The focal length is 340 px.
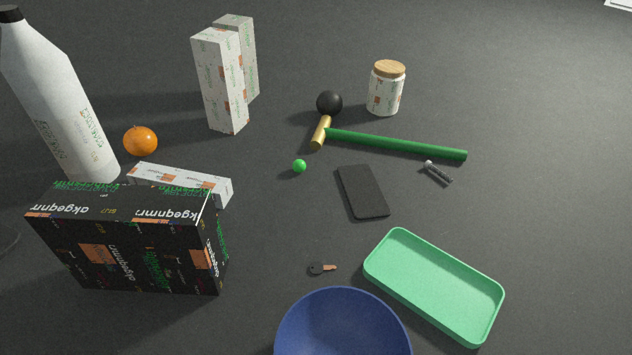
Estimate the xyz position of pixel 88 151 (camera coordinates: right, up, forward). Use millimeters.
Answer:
(-405, 46, 604)

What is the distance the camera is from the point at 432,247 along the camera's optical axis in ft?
1.82

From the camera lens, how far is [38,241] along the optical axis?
55.8 centimetres

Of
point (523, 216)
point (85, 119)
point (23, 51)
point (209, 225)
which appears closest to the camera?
point (209, 225)

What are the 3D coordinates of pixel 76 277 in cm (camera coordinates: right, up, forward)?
(-33.7, -14.1, 47.8)

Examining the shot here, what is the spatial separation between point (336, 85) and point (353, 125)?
21.0 cm

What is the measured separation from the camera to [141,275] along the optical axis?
0.47 metres

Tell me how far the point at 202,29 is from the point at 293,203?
3.219 ft

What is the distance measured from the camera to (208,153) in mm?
741

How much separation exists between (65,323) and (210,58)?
1.652 feet

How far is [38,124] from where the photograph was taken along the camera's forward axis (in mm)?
551

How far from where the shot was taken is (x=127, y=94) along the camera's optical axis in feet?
3.02

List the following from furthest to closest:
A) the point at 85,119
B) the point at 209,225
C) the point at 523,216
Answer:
the point at 523,216
the point at 85,119
the point at 209,225

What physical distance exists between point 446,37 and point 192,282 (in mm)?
1264

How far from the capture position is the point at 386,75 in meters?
0.79

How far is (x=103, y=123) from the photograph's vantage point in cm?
81.3

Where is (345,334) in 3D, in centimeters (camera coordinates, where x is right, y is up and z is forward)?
(3.9, -21.1, 45.6)

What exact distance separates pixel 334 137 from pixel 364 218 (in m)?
0.24

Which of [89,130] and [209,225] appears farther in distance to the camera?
[89,130]

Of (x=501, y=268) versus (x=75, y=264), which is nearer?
(x=75, y=264)

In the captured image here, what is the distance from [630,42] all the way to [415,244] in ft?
4.71

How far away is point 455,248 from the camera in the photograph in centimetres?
57.0
